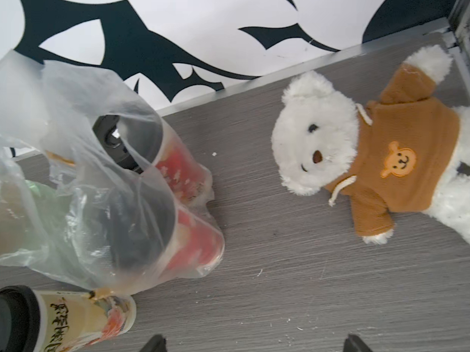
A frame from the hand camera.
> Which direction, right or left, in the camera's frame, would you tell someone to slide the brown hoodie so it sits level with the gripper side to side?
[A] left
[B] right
[A]
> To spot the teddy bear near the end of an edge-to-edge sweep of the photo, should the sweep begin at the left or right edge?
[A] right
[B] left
[B]
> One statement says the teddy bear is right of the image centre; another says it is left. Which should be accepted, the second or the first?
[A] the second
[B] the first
[B]
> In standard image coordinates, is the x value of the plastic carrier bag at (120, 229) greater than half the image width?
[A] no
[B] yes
[A]
